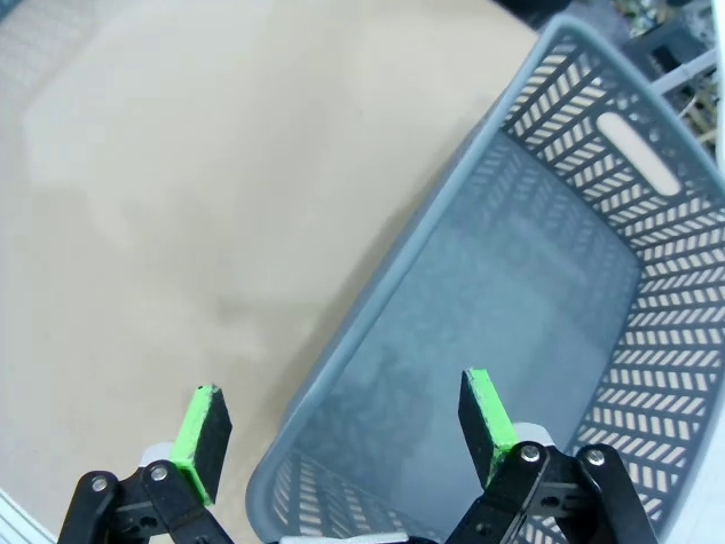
does the camera sit more than 59 cm from point 288,128
[A] No
[B] Yes
A
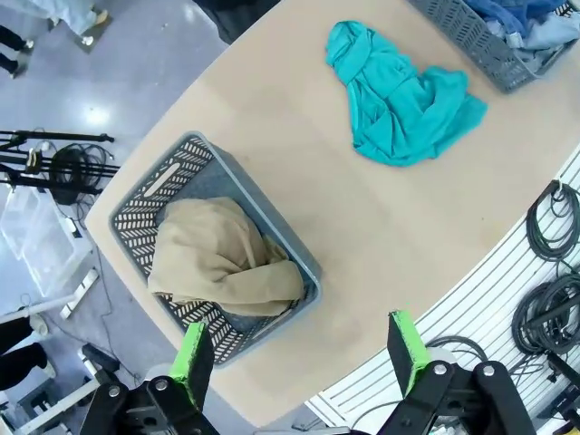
does the camera sit more than 20 cm from point 335,68
[A] No
[B] Yes
B
